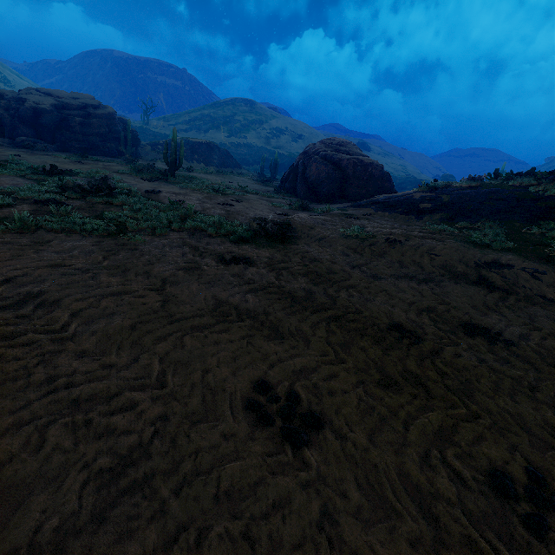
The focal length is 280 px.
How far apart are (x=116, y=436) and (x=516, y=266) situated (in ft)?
26.5

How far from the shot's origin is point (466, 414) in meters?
2.82

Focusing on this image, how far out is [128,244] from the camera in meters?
5.81

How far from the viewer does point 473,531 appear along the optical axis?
183 centimetres

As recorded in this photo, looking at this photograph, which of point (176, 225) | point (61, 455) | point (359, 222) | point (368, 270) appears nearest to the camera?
point (61, 455)

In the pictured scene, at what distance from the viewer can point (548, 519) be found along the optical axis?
2.01 m

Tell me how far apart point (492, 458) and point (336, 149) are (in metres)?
21.4

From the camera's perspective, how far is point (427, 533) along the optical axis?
1.80 metres

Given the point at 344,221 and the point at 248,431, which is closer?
the point at 248,431

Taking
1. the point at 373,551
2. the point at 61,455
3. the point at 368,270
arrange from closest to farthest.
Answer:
the point at 373,551, the point at 61,455, the point at 368,270

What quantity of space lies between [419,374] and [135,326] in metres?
3.42

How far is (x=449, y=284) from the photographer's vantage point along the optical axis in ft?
19.6

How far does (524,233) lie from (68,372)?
444 inches

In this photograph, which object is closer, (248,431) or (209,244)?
(248,431)

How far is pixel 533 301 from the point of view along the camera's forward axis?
5664 mm

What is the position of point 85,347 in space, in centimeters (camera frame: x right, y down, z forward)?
(-197, 72, 285)

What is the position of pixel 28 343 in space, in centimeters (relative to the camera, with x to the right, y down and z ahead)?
(-248, 66, 277)

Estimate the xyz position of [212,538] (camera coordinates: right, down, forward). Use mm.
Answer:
(-371, 1495, 1592)

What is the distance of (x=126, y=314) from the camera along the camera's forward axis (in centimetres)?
350

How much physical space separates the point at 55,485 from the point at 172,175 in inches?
730

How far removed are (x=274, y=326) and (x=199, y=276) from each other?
6.17 ft

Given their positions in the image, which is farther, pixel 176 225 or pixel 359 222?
pixel 359 222

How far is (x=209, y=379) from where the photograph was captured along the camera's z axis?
2.68 metres
